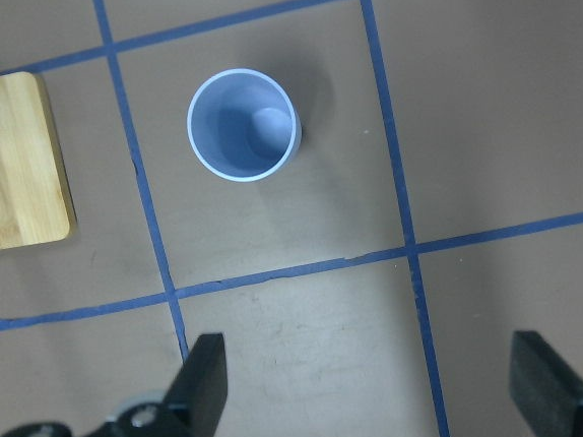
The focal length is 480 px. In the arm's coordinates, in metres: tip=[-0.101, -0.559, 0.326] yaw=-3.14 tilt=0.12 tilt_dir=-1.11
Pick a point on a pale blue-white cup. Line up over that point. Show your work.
Pale blue-white cup: pixel (245, 132)
Spot straight below the gripper: (369, 232)
Offset right in the picture ≈ -0.114 m
Offset up in the picture ≈ 0.094 m
Picture right, in the arm's axes = (cos(yaw), sin(yaw)) = (cos(-3.14), sin(-3.14)) = (-1.000, -0.002)
Picture up, in the arm's axes = (-sin(yaw), cos(yaw)) = (0.002, -1.000)
Move = offset right × picture right + offset up × picture up = -0.114 × (-1.000, -0.002) + 0.094 × (0.002, -1.000) = (0.114, -0.094) m
Target = tip + move = (-0.101, -0.559) + (0.114, -0.094) = (0.013, -0.653) m
Length of the move = √(0.114² + (-0.094)²) = 0.148 m
Already lined up (within 0.02 m)? 0.148 ≥ 0.02, so no
